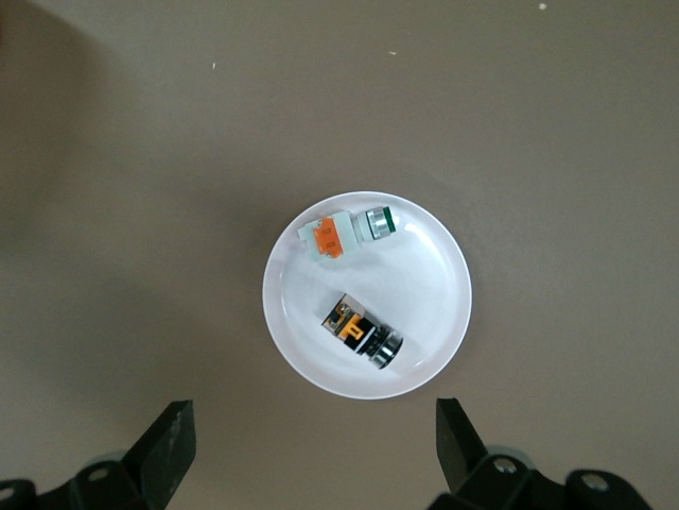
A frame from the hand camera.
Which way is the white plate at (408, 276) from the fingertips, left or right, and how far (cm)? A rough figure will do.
7 centimeters to the right, approximately.
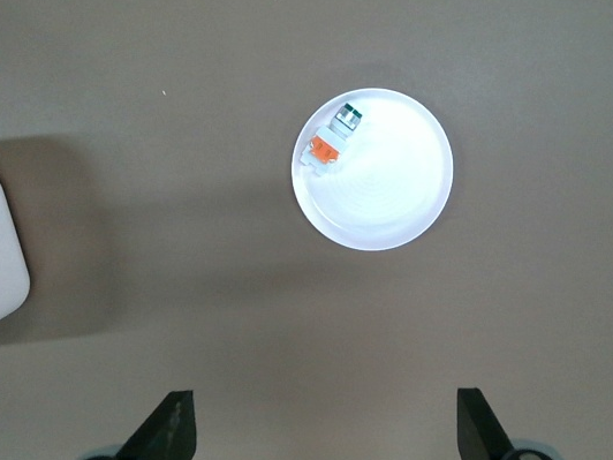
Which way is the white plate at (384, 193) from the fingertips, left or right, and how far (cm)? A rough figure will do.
5 centimeters to the right, approximately.
